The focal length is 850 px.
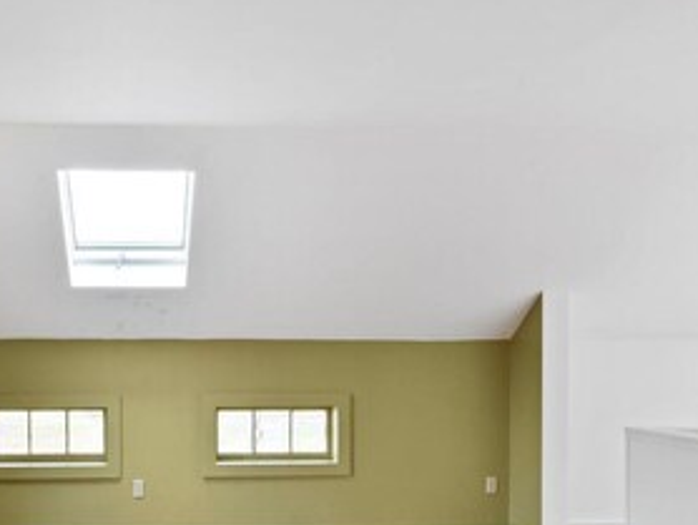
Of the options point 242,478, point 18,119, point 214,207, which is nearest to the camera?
point 18,119

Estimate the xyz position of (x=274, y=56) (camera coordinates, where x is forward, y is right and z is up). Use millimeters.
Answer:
(3101, -278, 723)

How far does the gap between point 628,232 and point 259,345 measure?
7.26ft

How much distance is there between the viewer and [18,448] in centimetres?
515

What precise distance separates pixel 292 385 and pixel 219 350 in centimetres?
53

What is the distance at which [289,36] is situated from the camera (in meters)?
2.92

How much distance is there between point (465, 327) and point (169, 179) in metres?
2.18

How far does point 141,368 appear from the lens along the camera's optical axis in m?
5.27

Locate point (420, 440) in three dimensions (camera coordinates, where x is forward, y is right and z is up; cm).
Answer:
(570, 44, -118)

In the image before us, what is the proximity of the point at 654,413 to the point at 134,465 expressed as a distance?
3420mm

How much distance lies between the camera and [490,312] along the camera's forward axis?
5636 mm

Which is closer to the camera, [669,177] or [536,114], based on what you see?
[536,114]

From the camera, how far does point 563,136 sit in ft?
14.6

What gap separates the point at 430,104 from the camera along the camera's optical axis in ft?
12.3

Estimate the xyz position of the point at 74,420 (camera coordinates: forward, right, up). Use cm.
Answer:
(522, -177, -102)

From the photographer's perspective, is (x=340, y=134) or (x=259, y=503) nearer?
(x=340, y=134)

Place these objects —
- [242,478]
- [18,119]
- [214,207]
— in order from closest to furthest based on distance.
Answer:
[18,119] < [214,207] < [242,478]

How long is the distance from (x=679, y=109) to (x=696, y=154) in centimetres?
79

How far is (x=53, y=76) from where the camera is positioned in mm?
3150

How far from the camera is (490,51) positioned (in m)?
3.18

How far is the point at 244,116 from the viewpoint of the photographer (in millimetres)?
3818

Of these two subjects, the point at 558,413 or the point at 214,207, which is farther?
the point at 558,413

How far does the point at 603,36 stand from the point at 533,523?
131 inches
